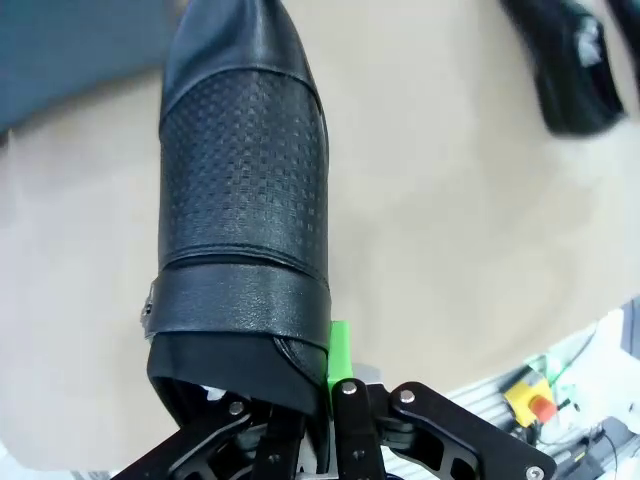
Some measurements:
the spot at (x=246, y=165) depth (from camera): 10.3 cm
3D distance between the spot at (x=458, y=146) and the spot at (x=246, y=165): 29.2 cm
distance from camera to the spot at (x=334, y=386): 10.5 cm
distance camera to the spot at (x=351, y=337): 35.7 cm
the spot at (x=597, y=376) depth (from camera): 49.4 cm
the spot at (x=304, y=297) vs the spot at (x=458, y=146) nearer camera: the spot at (x=304, y=297)
